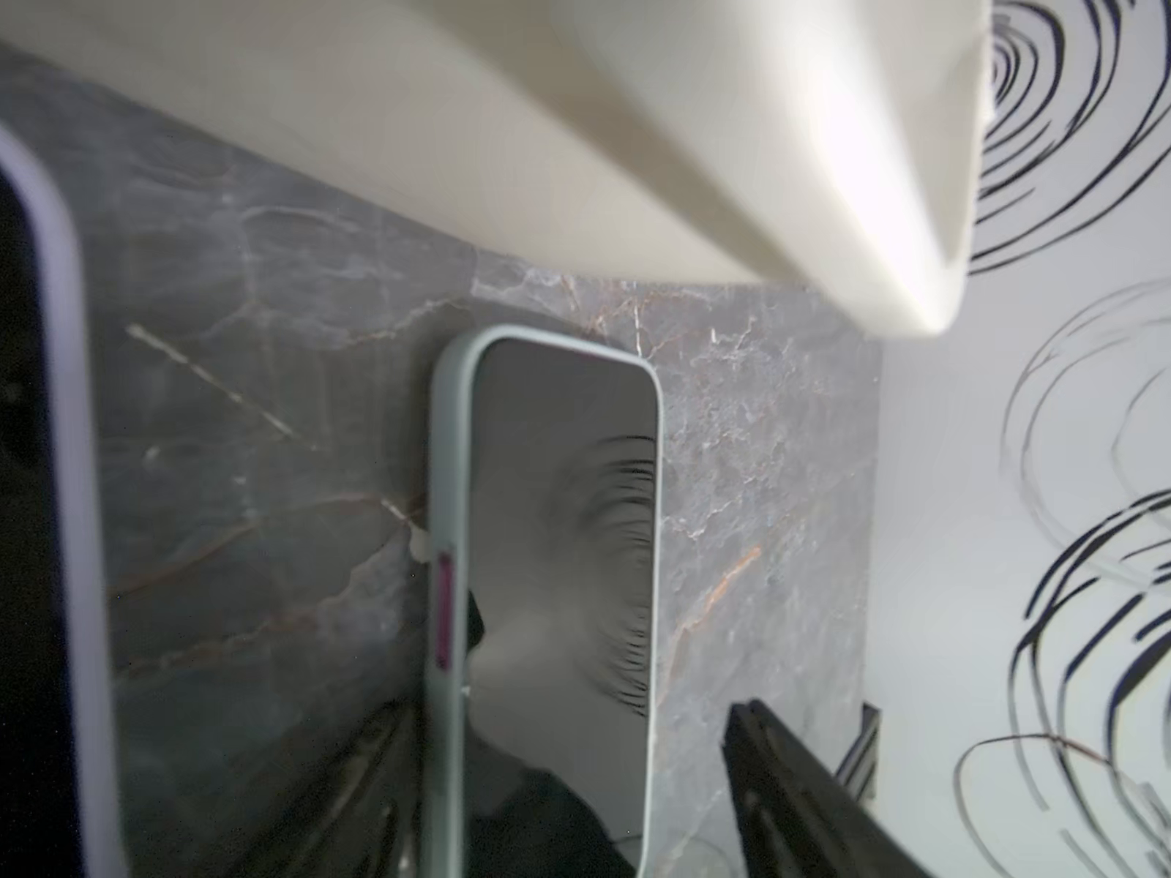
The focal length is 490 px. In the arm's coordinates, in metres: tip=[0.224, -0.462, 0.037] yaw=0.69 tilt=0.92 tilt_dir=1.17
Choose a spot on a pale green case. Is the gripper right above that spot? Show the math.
Pale green case: at (555, 569)
Going straight down, the gripper lands at: (511, 689)
Offset right in the picture ≈ 0.014 m
Offset up in the picture ≈ 0.022 m
Picture right, in the arm's axes = (cos(yaw), sin(yaw)) = (cos(0.69), sin(0.69)) = (0.771, 0.637)
Picture up, in the arm's axes = (-sin(yaw), cos(yaw)) = (-0.637, 0.771)
Move = offset right × picture right + offset up × picture up = 0.014 × (0.771, 0.637) + 0.022 × (-0.637, 0.771) = (-0.003, 0.026) m
New position = tip + move = (0.224, -0.462) + (-0.003, 0.026) = (0.221, -0.436) m
Length of the move = √((-0.003)² + 0.026²) = 0.026 m
Lined up (within 0.02 m)? 0.026 ≥ 0.02, so no
